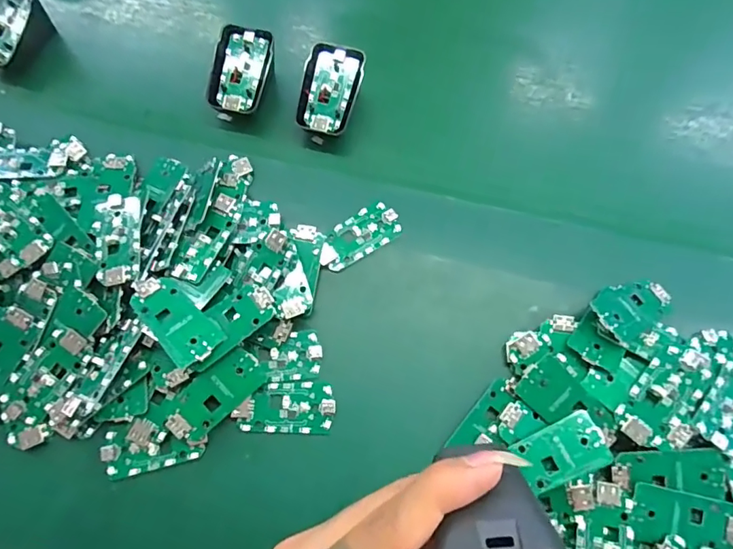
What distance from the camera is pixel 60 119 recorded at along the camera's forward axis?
1.413ft

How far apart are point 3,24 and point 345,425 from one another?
0.43 m

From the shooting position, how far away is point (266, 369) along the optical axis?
0.32m

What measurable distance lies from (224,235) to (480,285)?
0.18m

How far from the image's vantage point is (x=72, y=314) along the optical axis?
31.1 centimetres

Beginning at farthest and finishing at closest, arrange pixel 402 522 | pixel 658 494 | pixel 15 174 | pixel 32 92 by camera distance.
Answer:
pixel 32 92
pixel 15 174
pixel 658 494
pixel 402 522

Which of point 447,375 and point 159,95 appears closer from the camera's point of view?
point 447,375

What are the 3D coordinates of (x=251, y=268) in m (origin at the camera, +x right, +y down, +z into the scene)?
(-0.077, -0.004, 0.326)

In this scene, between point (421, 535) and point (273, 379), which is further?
point (273, 379)

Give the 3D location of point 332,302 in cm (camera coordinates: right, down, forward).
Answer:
(-2.4, 1.9, 33.5)

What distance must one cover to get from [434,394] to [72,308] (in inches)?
9.34

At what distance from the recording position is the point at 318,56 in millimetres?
381

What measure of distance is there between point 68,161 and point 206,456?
0.771 ft

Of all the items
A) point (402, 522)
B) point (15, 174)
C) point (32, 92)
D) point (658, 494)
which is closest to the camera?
point (402, 522)

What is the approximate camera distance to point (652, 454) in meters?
0.29

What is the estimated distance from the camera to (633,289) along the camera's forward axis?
32.6cm

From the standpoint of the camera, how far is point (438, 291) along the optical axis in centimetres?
33.7

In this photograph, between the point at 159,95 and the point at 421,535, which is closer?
the point at 421,535

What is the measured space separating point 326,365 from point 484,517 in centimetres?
17.5

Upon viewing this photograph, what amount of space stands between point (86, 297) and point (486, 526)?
10.88 inches

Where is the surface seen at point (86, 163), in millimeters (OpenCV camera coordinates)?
(-208, -83, 362)

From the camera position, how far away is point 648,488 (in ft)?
0.93

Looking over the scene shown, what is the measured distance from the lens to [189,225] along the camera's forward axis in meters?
0.33
